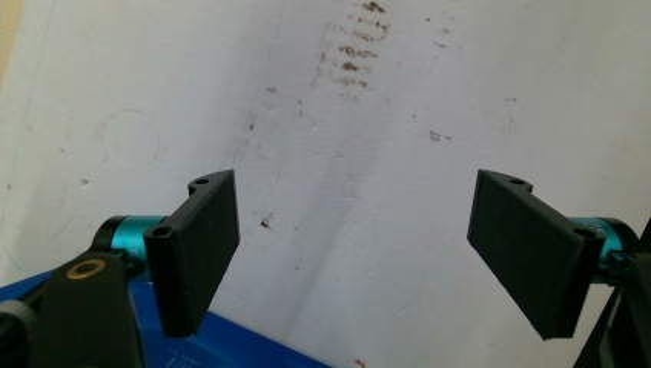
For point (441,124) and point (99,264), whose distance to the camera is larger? point (441,124)
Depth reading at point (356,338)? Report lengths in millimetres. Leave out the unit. 263
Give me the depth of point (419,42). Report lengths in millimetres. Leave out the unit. 240
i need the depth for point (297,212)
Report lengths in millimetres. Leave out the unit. 259
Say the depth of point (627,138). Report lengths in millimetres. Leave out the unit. 233
